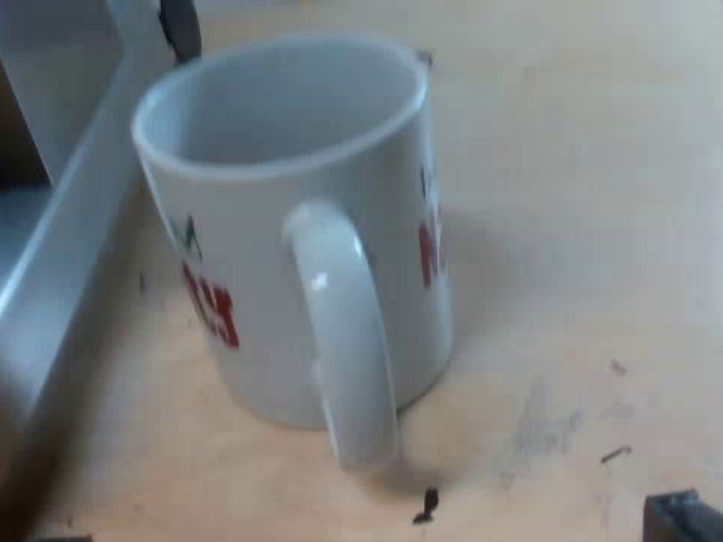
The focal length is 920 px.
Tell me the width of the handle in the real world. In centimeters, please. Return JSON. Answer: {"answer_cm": 1.7}
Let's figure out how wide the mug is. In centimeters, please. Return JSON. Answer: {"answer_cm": 7.5}
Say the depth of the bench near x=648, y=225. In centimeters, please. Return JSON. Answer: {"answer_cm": 34.1}
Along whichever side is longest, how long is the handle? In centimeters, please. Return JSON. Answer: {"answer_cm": 6.9}
